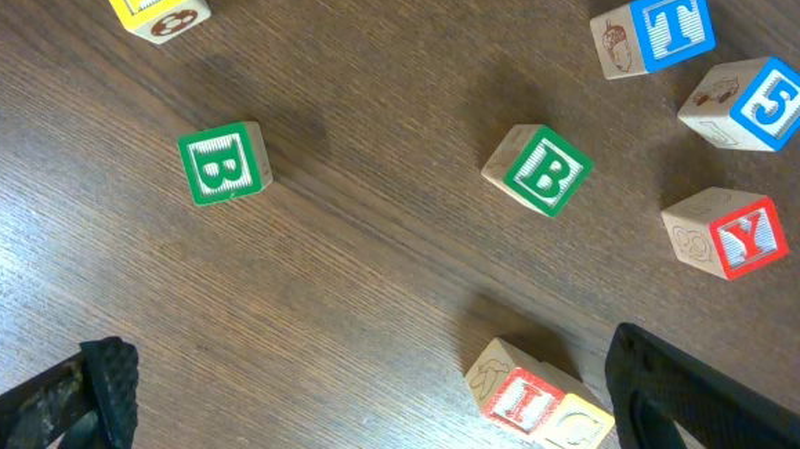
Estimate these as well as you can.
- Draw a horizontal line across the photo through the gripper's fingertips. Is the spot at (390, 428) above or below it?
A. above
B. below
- B
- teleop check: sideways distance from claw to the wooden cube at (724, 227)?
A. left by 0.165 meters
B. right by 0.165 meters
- B
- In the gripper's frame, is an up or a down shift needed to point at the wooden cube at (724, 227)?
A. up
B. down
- B
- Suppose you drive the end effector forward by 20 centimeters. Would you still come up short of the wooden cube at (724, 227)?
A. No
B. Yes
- A
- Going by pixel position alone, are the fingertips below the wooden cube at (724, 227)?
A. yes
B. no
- A
